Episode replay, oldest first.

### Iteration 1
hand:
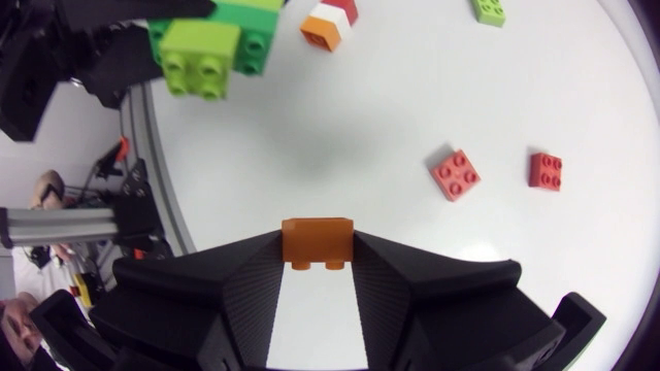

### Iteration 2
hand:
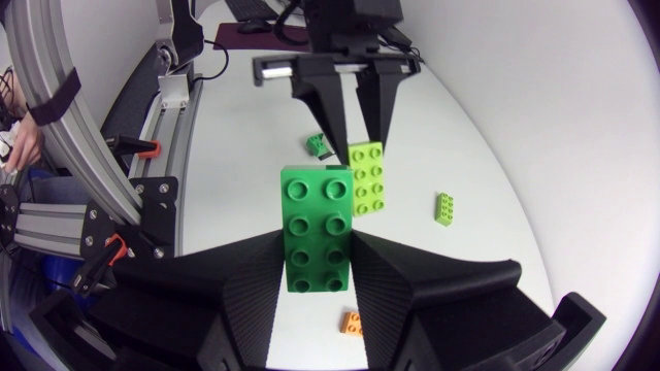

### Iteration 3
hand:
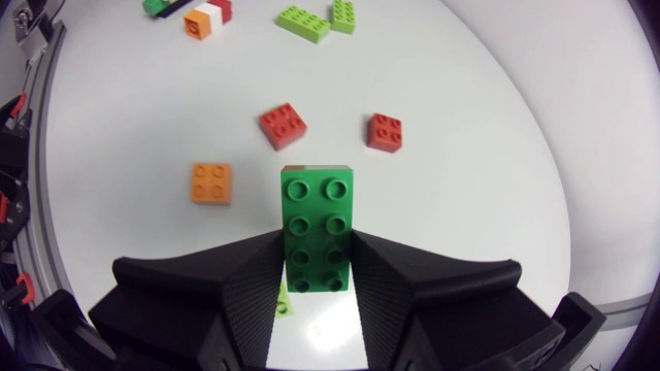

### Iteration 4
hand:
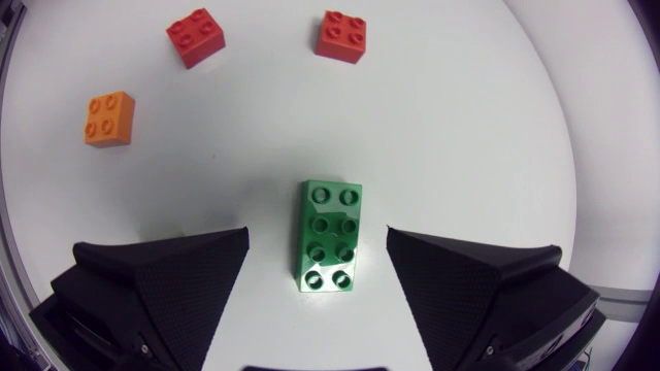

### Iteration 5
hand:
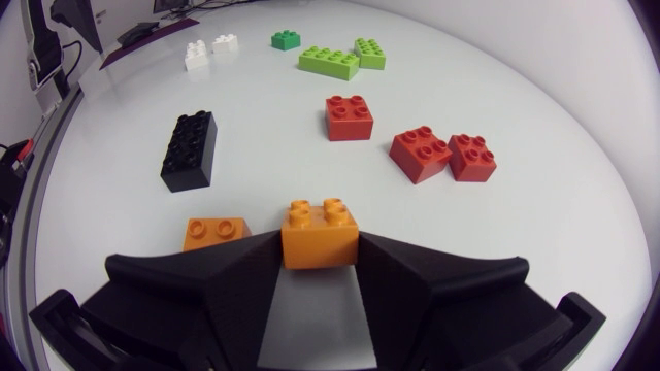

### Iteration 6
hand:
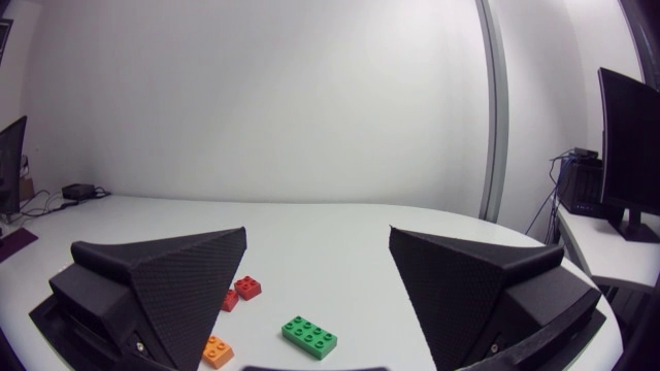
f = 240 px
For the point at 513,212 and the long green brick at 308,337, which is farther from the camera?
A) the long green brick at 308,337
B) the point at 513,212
B)
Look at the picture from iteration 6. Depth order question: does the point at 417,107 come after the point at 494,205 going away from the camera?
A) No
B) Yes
B)
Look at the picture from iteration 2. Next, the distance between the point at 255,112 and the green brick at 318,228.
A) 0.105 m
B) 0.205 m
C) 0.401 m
C)
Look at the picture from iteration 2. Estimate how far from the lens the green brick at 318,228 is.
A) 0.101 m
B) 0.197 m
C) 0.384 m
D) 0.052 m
A)
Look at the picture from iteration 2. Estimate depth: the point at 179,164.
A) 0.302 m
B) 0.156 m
A)
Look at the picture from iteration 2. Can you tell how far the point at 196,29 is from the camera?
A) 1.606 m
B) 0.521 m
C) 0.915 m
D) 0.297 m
D)
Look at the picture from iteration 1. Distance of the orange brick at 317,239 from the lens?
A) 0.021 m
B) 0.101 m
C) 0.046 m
B)
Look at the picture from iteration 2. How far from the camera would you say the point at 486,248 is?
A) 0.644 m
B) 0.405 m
B)
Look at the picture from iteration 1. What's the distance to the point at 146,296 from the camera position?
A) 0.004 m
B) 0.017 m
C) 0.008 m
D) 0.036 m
D)
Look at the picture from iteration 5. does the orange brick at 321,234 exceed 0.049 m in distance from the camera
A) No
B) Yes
B)
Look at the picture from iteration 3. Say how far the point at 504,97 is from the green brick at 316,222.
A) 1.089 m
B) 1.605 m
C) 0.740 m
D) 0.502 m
D)
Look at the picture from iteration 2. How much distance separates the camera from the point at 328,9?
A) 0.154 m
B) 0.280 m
A)
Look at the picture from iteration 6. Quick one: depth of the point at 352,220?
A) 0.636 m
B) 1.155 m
A)
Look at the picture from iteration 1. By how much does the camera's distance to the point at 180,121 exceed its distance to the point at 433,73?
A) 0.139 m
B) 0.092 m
B)
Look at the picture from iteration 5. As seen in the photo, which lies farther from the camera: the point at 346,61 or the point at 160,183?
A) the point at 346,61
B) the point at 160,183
A)
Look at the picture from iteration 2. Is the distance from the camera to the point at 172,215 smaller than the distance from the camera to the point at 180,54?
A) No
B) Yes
B)
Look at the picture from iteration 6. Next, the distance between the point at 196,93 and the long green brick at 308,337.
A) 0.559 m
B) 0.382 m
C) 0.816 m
C)
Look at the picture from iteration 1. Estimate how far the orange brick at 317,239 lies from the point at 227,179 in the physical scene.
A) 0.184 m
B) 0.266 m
A)
